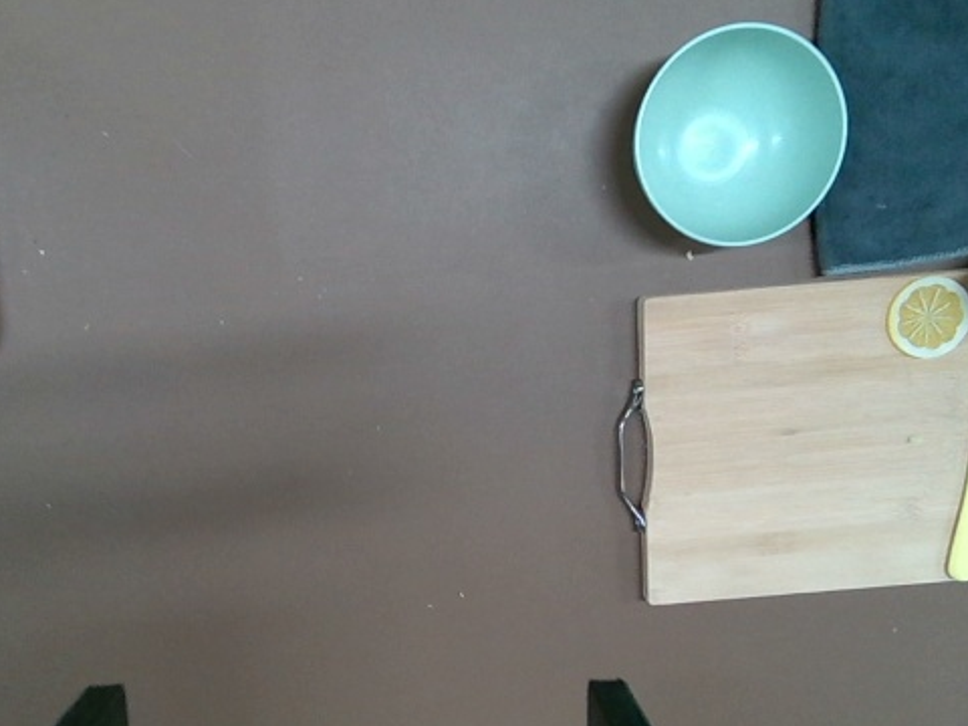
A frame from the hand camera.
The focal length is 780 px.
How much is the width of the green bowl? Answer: Approx. 12.9 cm
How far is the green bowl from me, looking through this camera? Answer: Approx. 52.1 cm
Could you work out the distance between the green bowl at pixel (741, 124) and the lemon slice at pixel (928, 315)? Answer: Approx. 19.2 cm
